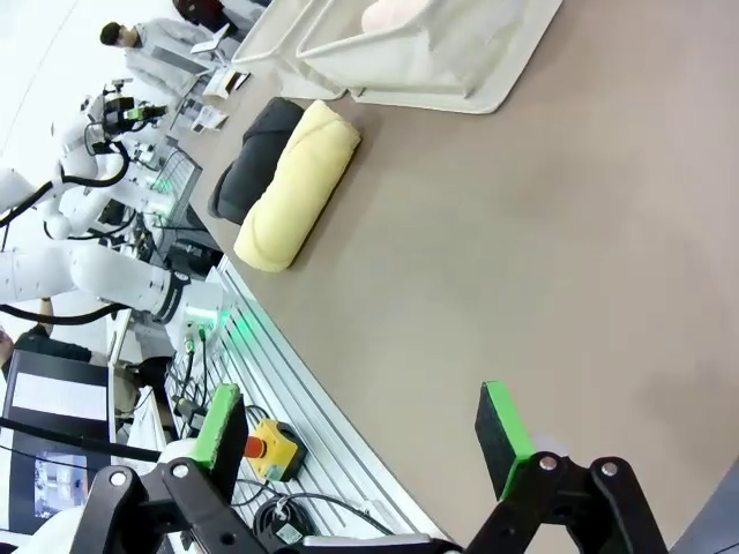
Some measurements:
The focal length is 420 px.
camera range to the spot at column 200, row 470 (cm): 8.8
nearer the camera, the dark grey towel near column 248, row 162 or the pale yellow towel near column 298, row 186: pale yellow towel
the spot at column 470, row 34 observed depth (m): 0.318
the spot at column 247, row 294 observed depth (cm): 92.9
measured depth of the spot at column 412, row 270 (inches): 15.2
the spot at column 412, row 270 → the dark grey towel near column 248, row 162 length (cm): 35.5
